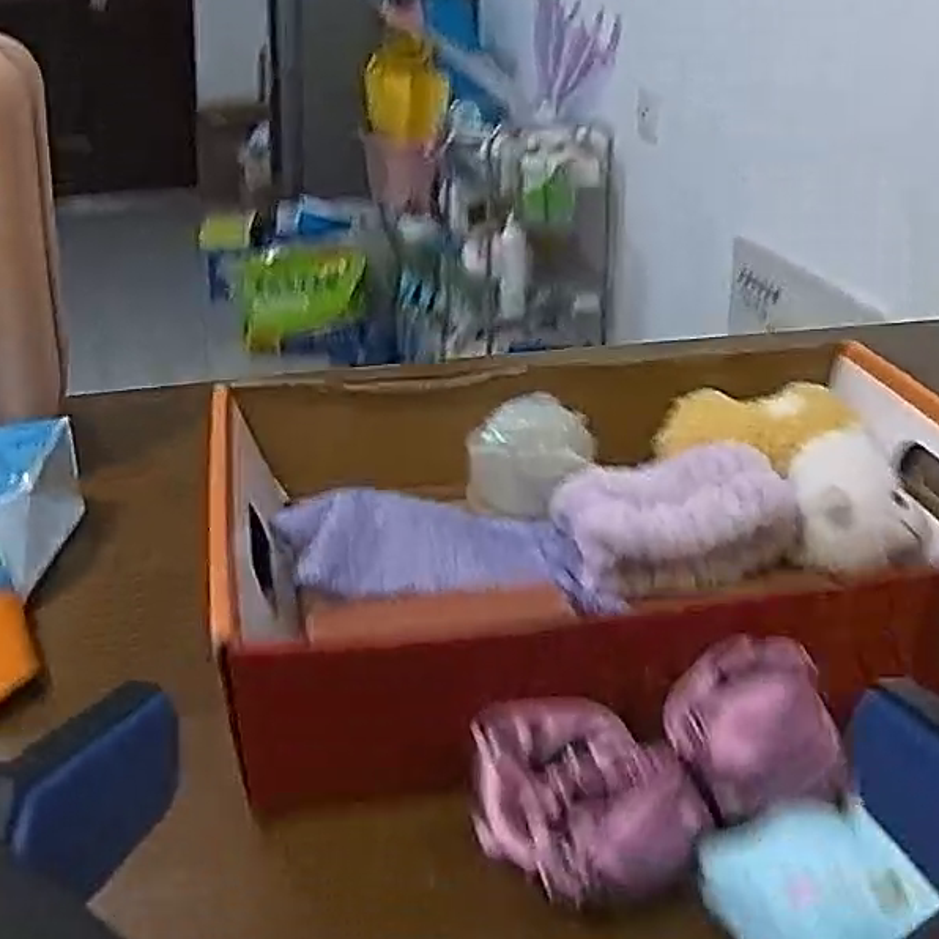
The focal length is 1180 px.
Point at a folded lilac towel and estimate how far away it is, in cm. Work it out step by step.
Position in the image: (668, 520)
Edge pixels: (575, 546), (797, 496)
Apparent size = sqrt((797 - 575)^2 + (546 - 496)^2) = 228 px
Physical size: about 10.0 cm
Distance = focal length * physical size / apparent size = 1180 * 10.0 / 228 = 51.8 cm
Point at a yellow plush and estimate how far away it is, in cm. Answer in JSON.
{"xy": [766, 418], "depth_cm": 55.5}
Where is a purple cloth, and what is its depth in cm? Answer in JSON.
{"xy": [400, 544], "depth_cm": 45.9}
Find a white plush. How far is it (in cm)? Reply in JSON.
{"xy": [851, 504], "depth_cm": 49.6}
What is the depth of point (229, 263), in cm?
313.5
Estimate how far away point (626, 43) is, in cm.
210.2
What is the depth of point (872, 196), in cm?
140.7
